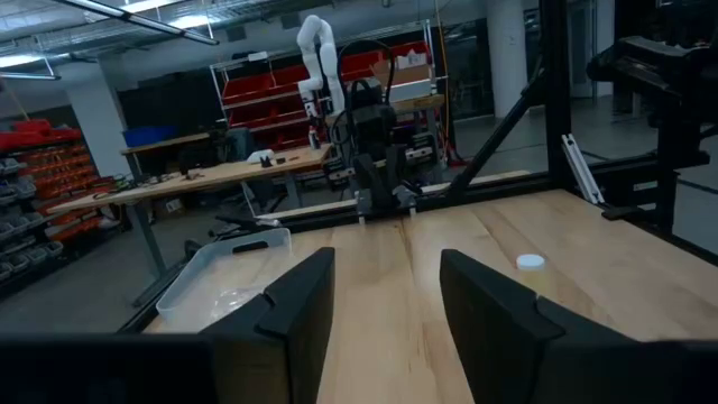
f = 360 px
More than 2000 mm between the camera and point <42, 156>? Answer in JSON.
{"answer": true}

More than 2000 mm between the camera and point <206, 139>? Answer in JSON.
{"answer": true}

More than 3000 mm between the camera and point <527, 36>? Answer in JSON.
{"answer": true}

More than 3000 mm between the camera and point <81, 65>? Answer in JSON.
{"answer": true}

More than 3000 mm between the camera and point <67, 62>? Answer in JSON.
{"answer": true}

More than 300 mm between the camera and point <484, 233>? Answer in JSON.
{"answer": true}

